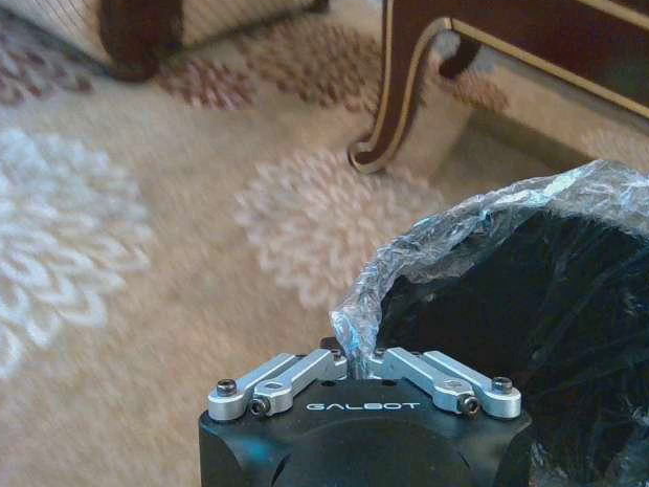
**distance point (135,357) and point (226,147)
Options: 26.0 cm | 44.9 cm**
44.9 cm

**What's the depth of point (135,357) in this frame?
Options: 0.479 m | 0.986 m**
0.479 m

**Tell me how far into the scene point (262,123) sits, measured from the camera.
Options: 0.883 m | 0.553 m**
0.883 m

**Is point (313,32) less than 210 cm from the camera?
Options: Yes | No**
Yes

